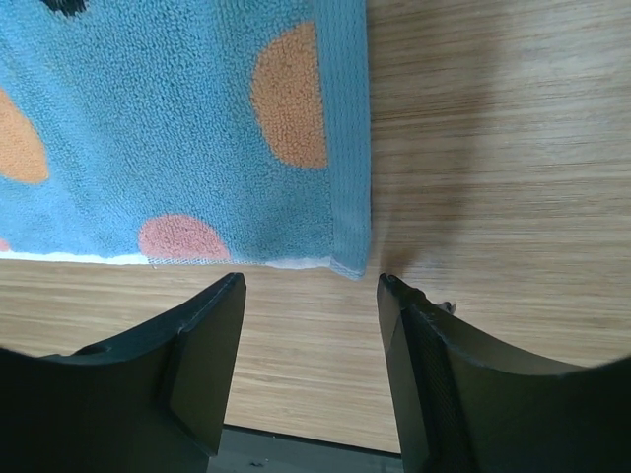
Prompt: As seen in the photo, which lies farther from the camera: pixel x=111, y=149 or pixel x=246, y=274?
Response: pixel x=246, y=274

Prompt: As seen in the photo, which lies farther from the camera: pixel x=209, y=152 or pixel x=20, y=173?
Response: pixel x=20, y=173

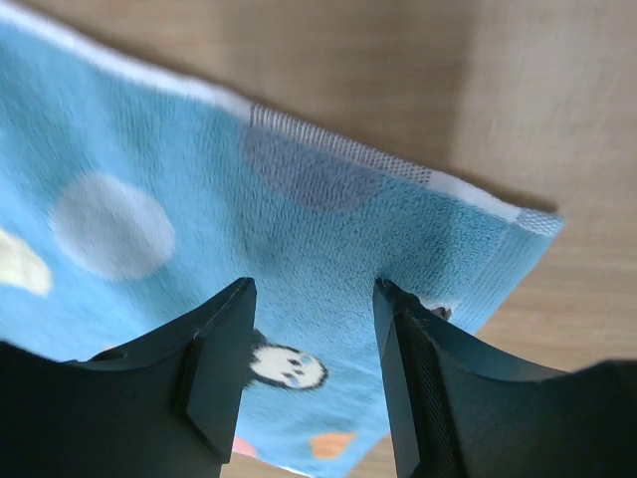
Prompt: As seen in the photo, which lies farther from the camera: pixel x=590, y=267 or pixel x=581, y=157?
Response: pixel x=590, y=267

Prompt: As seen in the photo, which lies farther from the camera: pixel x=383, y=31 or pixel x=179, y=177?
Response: pixel x=179, y=177

